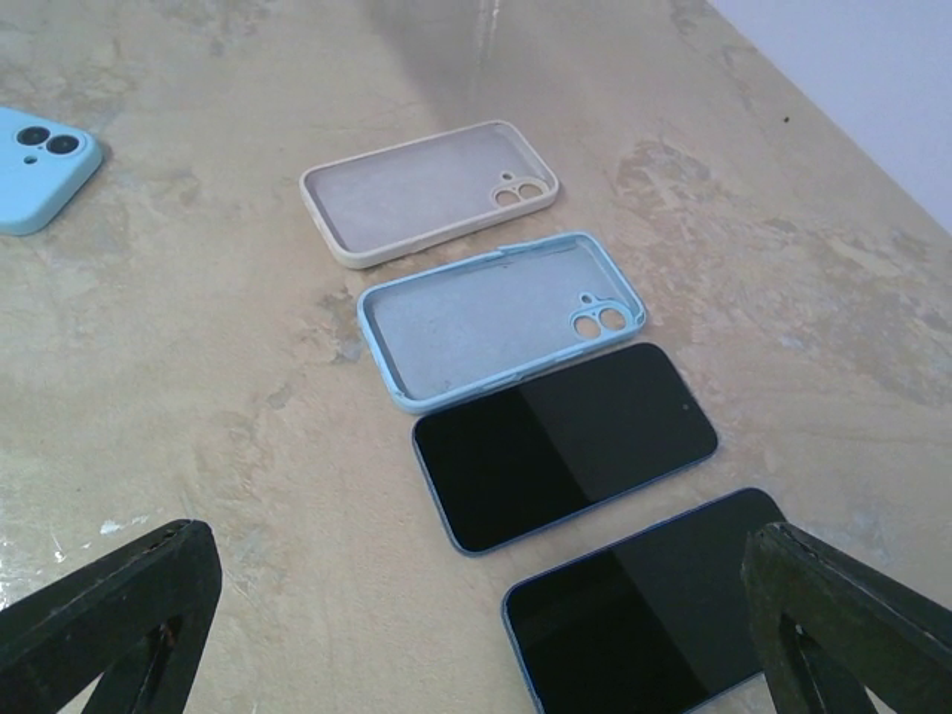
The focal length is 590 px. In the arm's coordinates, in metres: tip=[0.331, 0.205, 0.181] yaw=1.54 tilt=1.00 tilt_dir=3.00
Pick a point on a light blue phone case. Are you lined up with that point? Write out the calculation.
Light blue phone case: pixel (37, 146)
Where the gripper would land, going straight down: (411, 639)
Gap right in the picture ≈ -0.228 m
Gap up in the picture ≈ 0.243 m
Picture right, in the arm's axes = (cos(yaw), sin(yaw)) = (cos(1.54), sin(1.54)) = (0.031, 1.000)
Picture up, in the arm's axes = (-sin(yaw), cos(yaw)) = (-1.000, 0.031)
Move = gap right × picture right + gap up × picture up = -0.228 × (0.031, 1.000) + 0.243 × (-1.000, 0.031) = (-0.250, -0.220) m
New position = tip + move = (0.331, 0.205) + (-0.250, -0.220) = (0.081, -0.015) m
Length of the move = √((-0.250)² + (-0.220)²) = 0.333 m
Lined up (within 0.02 m)? 0.333 ≥ 0.02, so no
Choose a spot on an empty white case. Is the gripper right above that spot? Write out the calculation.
Empty white case: pixel (424, 191)
Where the gripper would land, going straight down: (411, 639)
Gap right in the picture ≈ -0.010 m (measured parallel to the ground, though from here the point appears right of the landing spot)
Gap up in the picture ≈ 0.252 m
Picture right, in the arm's axes = (cos(yaw), sin(yaw)) = (cos(1.54), sin(1.54)) = (0.031, 1.000)
Picture up, in the arm's axes = (-sin(yaw), cos(yaw)) = (-1.000, 0.031)
Move = gap right × picture right + gap up × picture up = -0.010 × (0.031, 1.000) + 0.252 × (-1.000, 0.031) = (-0.252, -0.002) m
New position = tip + move = (0.331, 0.205) + (-0.252, -0.002) = (0.079, 0.203) m
Length of the move = √((-0.252)² + (-0.002)²) = 0.252 m
Lined up (within 0.02 m)? 0.252 ≥ 0.02, so no
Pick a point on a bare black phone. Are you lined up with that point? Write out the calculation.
Bare black phone: pixel (563, 444)
Where the gripper would land, going straight down: (411, 639)
Gap right in the picture ≈ 0.067 m
Gap up in the picture ≈ 0.088 m
Picture right, in the arm's axes = (cos(yaw), sin(yaw)) = (cos(1.54), sin(1.54)) = (0.031, 1.000)
Picture up, in the arm's axes = (-sin(yaw), cos(yaw)) = (-1.000, 0.031)
Move = gap right × picture right + gap up × picture up = 0.067 × (0.031, 1.000) + 0.088 × (-1.000, 0.031) = (-0.086, 0.070) m
New position = tip + move = (0.331, 0.205) + (-0.086, 0.070) = (0.245, 0.275) m
Length of the move = √((-0.086)² + 0.070²) = 0.111 m
Lined up (within 0.02 m)? 0.111 ≥ 0.02, so no
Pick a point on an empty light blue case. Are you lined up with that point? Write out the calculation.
Empty light blue case: pixel (499, 316)
Where the gripper would land, going straight down: (411, 639)
Gap right in the picture ≈ 0.037 m
Gap up in the picture ≈ 0.162 m
Picture right, in the arm's axes = (cos(yaw), sin(yaw)) = (cos(1.54), sin(1.54)) = (0.031, 1.000)
Picture up, in the arm's axes = (-sin(yaw), cos(yaw)) = (-1.000, 0.031)
Move = gap right × picture right + gap up × picture up = 0.037 × (0.031, 1.000) + 0.162 × (-1.000, 0.031) = (-0.161, 0.042) m
New position = tip + move = (0.331, 0.205) + (-0.161, 0.042) = (0.170, 0.247) m
Length of the move = √((-0.161)² + 0.042²) = 0.166 m
Lined up (within 0.02 m)? 0.166 ≥ 0.02, so no
